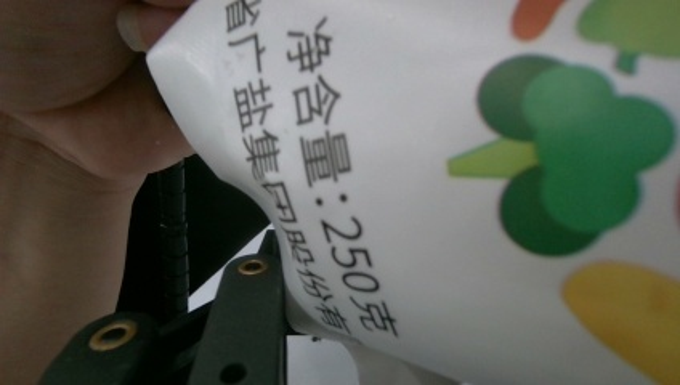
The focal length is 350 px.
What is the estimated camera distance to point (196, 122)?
0.229 ft

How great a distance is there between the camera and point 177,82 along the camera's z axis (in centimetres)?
6.9

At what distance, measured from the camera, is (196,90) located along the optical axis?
0.067 m
